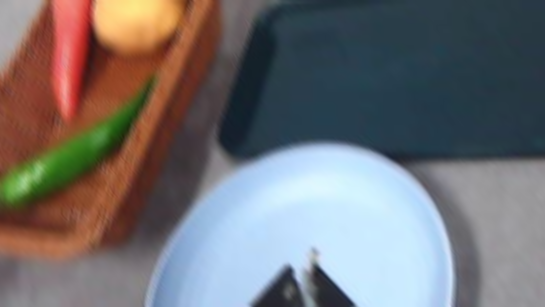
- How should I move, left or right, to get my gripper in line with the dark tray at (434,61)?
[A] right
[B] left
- [A] right
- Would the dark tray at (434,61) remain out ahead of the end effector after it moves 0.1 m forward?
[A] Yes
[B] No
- [A] Yes
